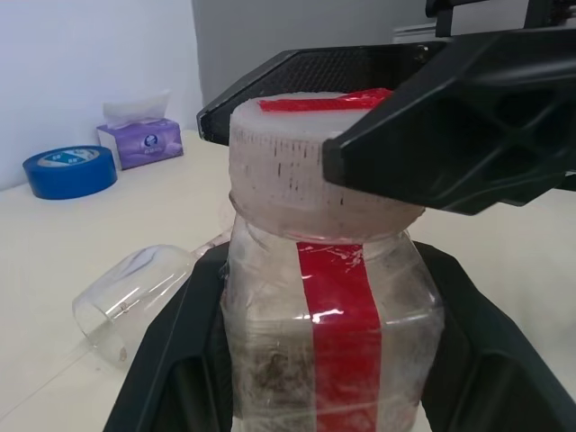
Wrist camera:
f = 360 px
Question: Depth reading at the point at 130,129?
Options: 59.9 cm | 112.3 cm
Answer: 59.9 cm

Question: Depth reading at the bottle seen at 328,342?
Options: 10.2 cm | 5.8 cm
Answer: 5.8 cm

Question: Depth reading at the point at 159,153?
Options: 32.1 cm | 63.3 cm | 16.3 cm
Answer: 63.3 cm

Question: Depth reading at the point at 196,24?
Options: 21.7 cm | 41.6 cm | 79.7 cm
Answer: 79.7 cm

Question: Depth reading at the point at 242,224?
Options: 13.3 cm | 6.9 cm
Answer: 6.9 cm

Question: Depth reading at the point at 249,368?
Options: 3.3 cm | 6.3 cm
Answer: 6.3 cm

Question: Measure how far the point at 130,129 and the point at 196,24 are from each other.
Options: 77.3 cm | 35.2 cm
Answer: 35.2 cm

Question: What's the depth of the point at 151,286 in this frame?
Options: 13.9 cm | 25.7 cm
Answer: 25.7 cm

